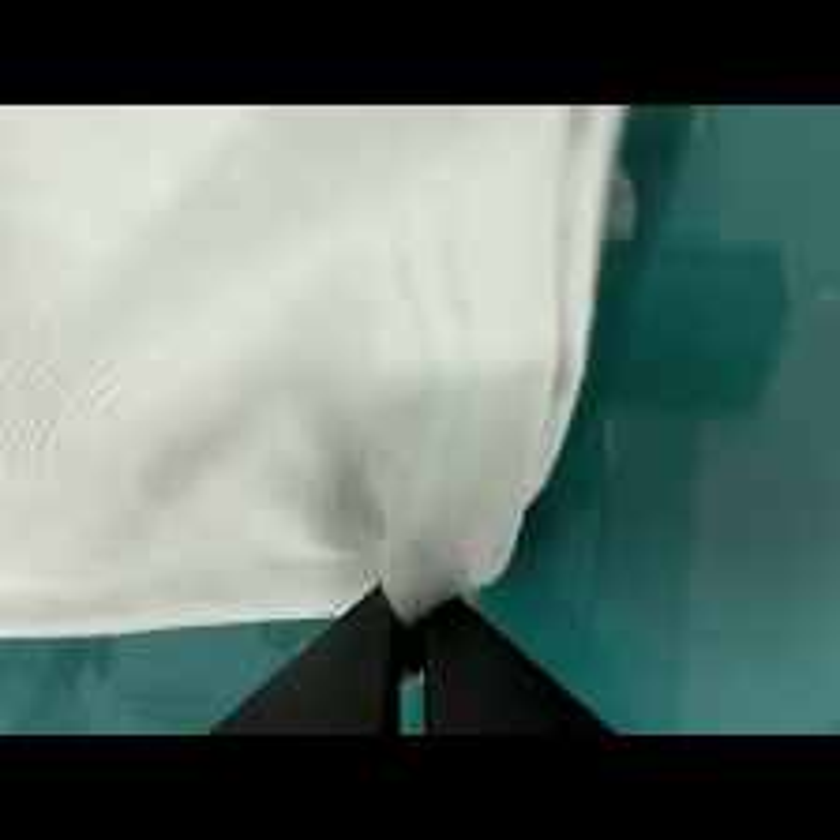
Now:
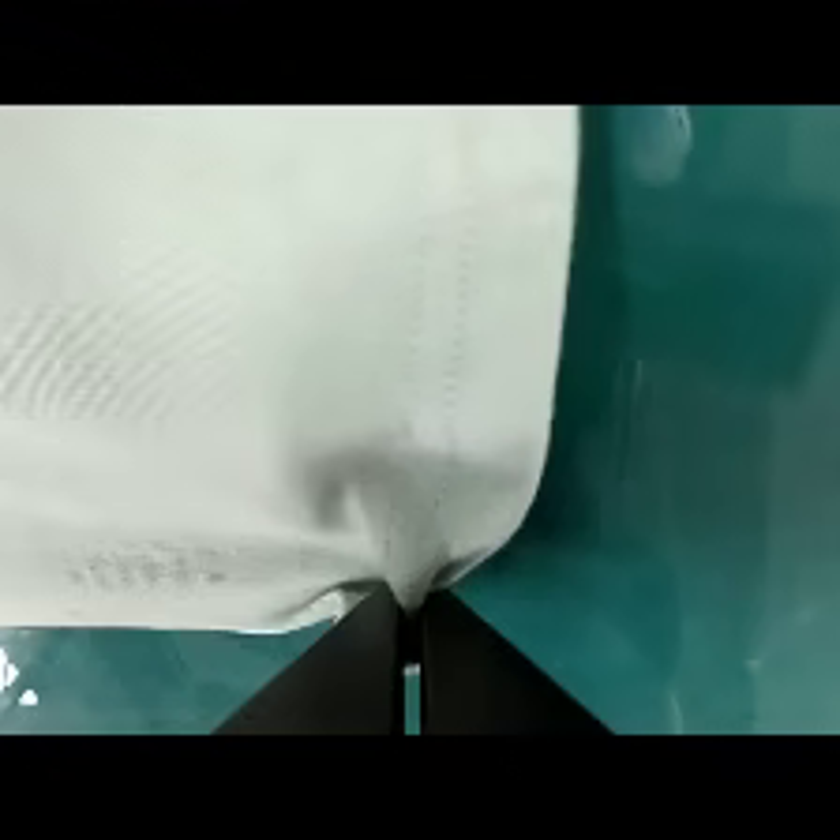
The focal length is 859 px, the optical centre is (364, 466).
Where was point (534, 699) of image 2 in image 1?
on the gripper
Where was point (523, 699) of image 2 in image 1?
on the gripper
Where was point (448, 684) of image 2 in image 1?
on the gripper
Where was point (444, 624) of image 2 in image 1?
on the gripper
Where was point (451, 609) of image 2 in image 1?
on the gripper
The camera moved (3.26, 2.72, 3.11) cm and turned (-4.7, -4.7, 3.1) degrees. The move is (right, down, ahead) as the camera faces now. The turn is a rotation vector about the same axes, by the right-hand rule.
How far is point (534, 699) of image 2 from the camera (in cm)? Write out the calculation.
Match in image 1: it moves with the camera, so can't triangulate
Depth by eye ~ 11.3 cm
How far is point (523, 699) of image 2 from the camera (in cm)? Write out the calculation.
Match in image 1: it moves with the camera, so can't triangulate
Depth by eye ~ 11.3 cm
